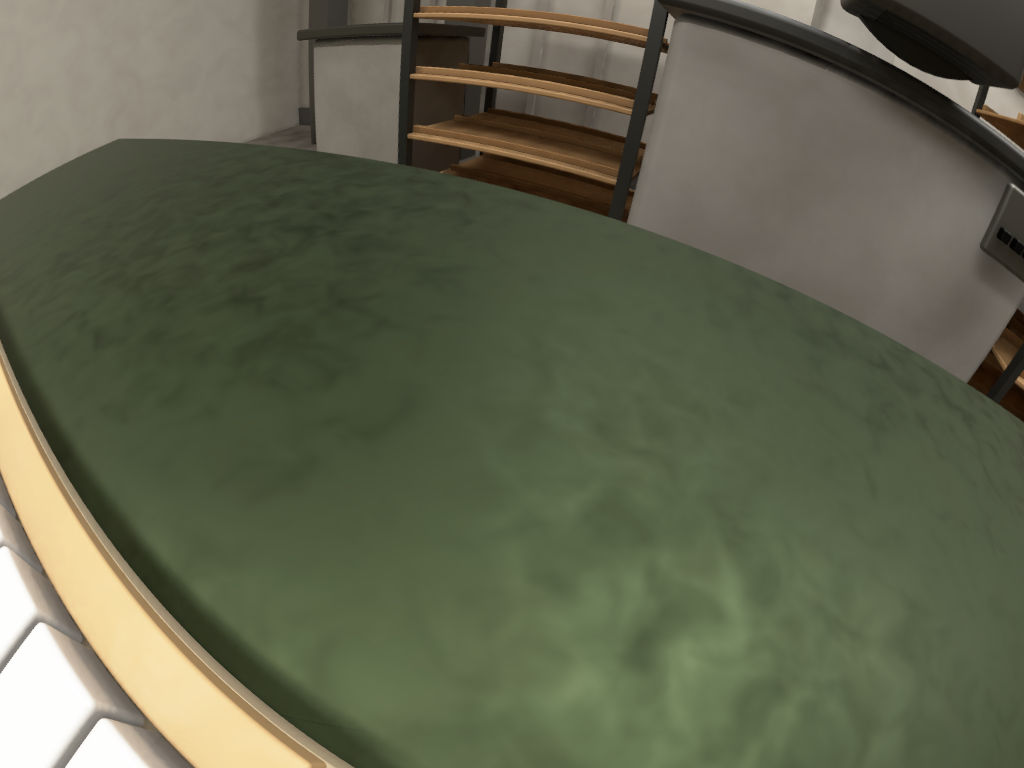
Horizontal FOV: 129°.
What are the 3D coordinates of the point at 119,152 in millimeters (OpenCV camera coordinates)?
(-1407, -830, 1047)

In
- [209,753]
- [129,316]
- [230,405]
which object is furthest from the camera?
[129,316]

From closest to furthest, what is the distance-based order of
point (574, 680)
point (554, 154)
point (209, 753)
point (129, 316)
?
point (209, 753)
point (574, 680)
point (129, 316)
point (554, 154)

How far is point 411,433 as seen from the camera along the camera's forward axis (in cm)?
35.5

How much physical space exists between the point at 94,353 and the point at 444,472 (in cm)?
44.3

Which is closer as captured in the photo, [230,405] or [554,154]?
[230,405]

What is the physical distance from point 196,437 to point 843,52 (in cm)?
185.7

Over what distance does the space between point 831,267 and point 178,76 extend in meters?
5.260

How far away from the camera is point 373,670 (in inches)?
8.69

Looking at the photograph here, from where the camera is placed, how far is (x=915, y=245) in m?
1.195

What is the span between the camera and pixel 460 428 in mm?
365

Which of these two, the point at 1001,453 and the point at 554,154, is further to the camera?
the point at 554,154

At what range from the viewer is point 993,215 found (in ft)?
2.928

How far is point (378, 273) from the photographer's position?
523mm

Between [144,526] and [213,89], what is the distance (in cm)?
512.1

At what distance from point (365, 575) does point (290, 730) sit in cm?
11.5

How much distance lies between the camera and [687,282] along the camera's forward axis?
601 mm

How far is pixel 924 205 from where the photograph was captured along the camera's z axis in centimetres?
109.5

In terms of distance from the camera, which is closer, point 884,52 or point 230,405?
point 230,405

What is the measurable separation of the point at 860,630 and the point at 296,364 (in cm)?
54.5

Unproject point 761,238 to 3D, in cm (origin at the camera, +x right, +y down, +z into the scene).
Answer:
(96.7, -56.4, 152.2)

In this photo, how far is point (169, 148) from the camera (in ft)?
3.297

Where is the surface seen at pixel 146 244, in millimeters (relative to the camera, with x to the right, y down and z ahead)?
(-595, -227, 549)
